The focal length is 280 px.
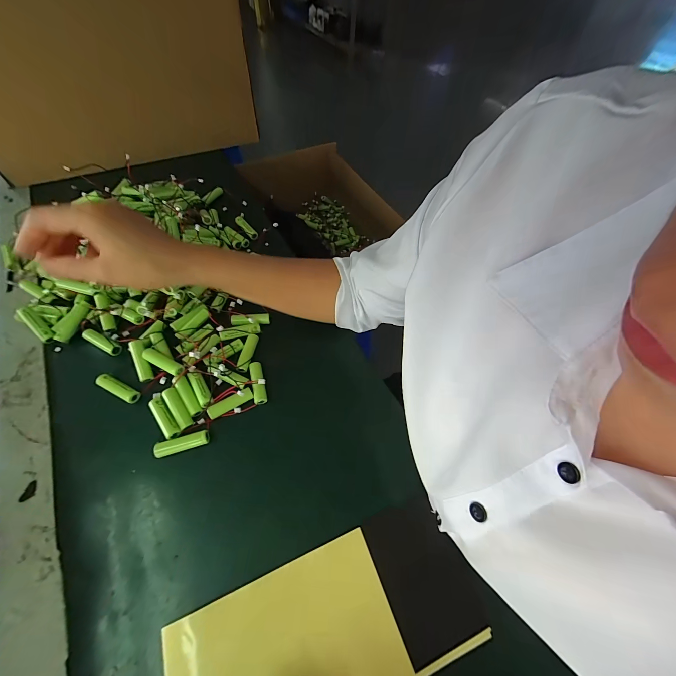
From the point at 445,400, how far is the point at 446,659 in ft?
0.677

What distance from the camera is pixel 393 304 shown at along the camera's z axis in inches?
12.19

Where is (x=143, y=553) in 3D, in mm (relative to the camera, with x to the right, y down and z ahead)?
(-173, 192, 254)

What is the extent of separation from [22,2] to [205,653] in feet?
3.558

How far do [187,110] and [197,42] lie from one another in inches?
7.85

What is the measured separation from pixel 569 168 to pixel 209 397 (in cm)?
34.5

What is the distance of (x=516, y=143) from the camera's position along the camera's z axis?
0.519 feet

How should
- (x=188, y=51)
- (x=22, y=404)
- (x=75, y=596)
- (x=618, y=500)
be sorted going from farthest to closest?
(x=188, y=51) > (x=22, y=404) > (x=75, y=596) > (x=618, y=500)

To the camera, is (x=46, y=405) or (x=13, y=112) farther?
(x=13, y=112)

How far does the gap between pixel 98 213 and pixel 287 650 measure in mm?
375

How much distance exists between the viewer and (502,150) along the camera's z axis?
0.533 ft

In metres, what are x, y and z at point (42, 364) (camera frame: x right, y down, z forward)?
(-0.356, 0.032, 0.342)

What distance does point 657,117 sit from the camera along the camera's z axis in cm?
12.4

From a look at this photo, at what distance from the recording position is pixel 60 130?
0.774 meters

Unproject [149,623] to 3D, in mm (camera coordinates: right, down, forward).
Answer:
(-153, 230, 230)

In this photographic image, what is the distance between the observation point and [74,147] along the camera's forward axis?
0.823m

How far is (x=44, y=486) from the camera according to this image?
0.906 feet

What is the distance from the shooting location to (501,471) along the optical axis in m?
0.178

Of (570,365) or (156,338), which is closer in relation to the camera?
(570,365)

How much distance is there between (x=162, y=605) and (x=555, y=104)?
17.37 inches

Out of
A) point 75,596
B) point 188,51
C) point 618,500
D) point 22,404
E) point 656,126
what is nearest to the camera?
point 656,126

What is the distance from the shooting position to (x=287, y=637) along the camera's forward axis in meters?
0.228

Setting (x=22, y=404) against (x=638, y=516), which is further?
(x=22, y=404)
